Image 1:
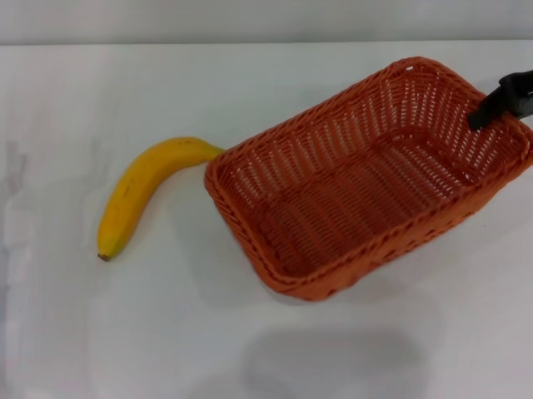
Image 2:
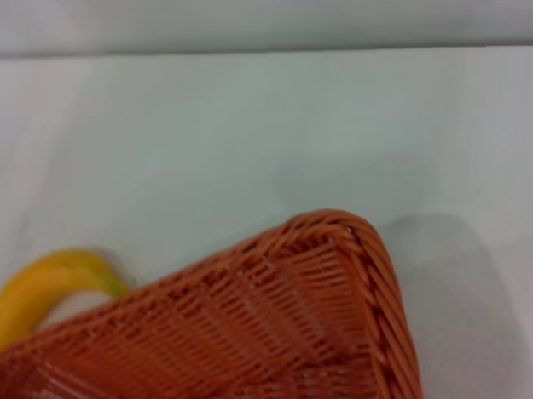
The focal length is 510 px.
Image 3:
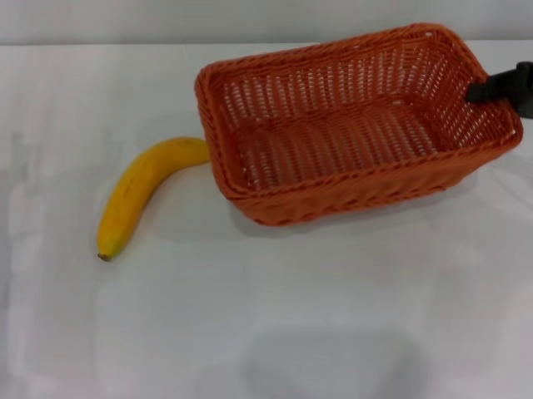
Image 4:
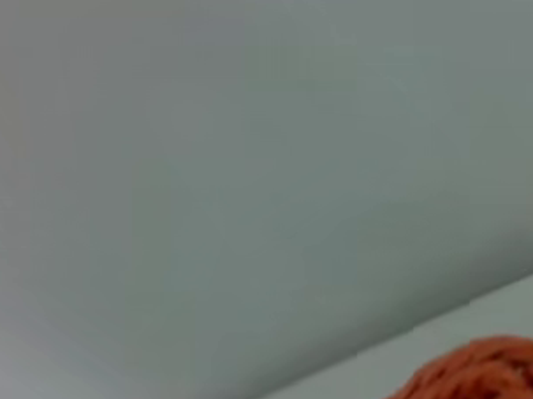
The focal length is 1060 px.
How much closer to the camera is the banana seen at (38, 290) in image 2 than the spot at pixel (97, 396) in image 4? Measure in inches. 7.5
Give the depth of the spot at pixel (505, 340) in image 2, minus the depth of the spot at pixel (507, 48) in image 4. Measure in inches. -3.5
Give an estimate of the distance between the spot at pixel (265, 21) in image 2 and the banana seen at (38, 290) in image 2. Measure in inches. 10.6
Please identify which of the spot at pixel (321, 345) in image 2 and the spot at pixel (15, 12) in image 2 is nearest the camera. spot at pixel (321, 345) in image 2
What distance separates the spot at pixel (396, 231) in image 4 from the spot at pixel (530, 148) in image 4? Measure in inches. 2.9
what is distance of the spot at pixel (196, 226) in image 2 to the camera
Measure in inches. 15.3
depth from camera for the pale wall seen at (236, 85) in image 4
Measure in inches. 15.6
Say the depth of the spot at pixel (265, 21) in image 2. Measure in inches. 16.0
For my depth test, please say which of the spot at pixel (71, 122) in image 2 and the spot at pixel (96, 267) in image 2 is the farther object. spot at pixel (71, 122) in image 2
